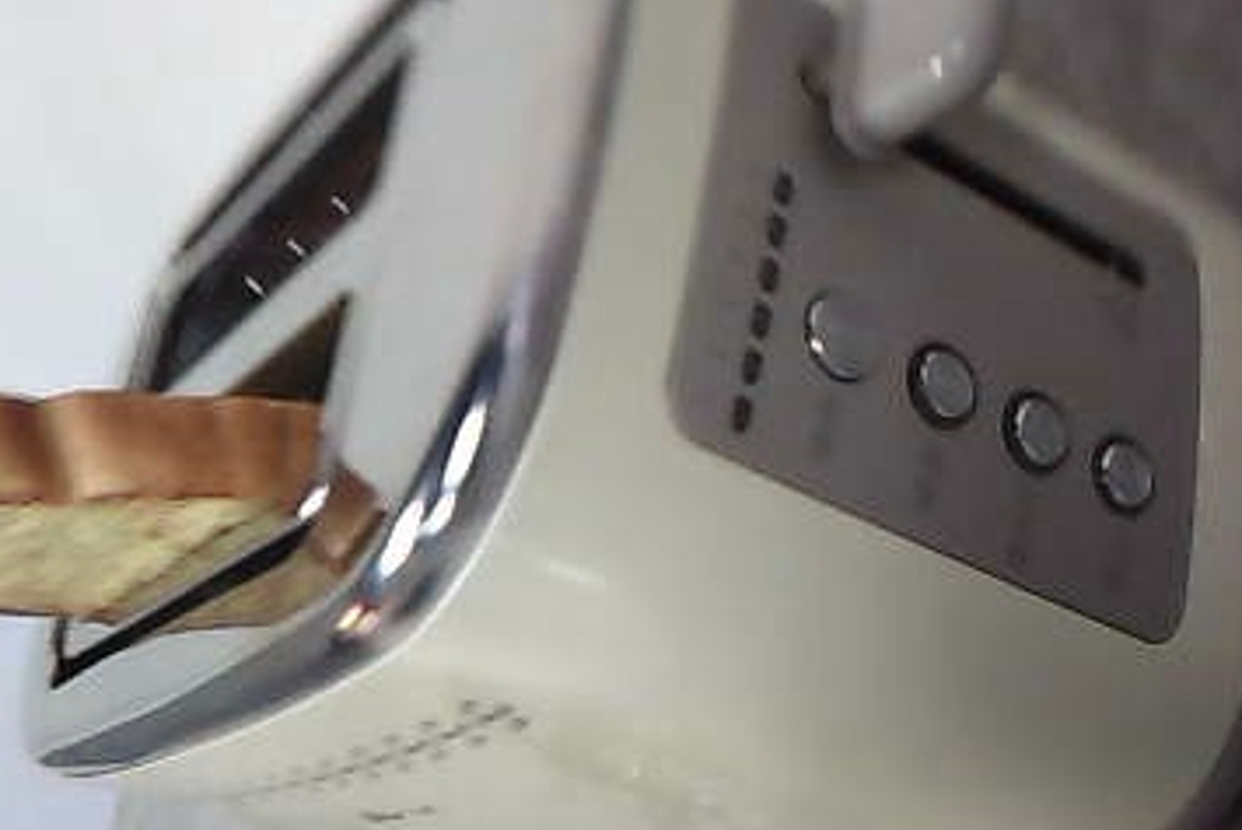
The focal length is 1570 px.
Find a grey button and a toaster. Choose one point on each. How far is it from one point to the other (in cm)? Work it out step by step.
Grey button: at (837, 327), depth ≈ 24.0 cm
Toaster: at (816, 558), depth ≈ 23.8 cm
Difference across the image ≈ 3.5 cm
Depth difference = 24.0 - 23.8 = 0.2 cm
Total distance = √(difference across the image² + depth difference²) = √(3.5² + 0.2²) = 3.5 cm
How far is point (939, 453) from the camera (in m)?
0.25
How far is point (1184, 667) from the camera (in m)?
0.27
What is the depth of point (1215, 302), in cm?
29.0
